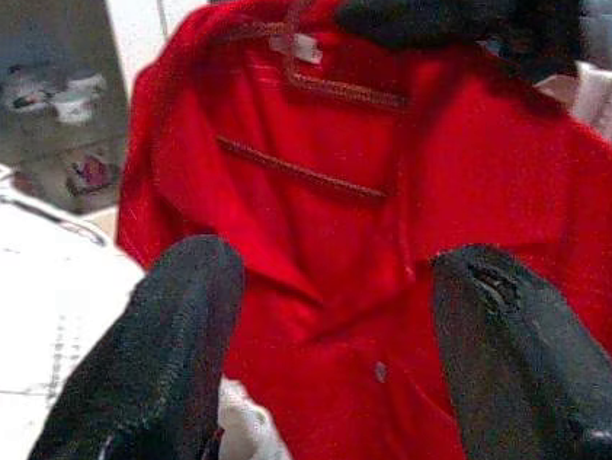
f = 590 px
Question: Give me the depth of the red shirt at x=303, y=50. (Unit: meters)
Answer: Approximately 0.317 m.

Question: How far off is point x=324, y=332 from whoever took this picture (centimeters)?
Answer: The camera is 39.0 cm from point x=324, y=332.

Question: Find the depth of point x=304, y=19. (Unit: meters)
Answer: 0.307 m or so.

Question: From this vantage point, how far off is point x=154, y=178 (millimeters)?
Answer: 374 mm from the camera.

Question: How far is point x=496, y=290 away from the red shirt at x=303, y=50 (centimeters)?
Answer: I get 25.9 cm.

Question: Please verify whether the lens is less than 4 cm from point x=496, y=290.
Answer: Nope.

